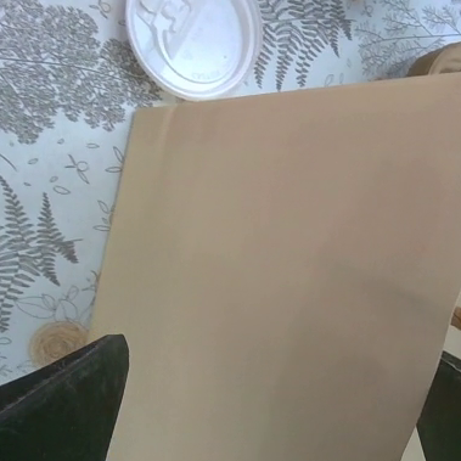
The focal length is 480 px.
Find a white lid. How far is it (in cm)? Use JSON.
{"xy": [197, 43], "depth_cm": 32.2}
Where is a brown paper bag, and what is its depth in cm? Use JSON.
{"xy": [297, 231], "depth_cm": 16.2}
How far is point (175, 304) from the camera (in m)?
0.224
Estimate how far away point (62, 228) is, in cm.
31.4
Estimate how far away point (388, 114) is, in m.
0.139
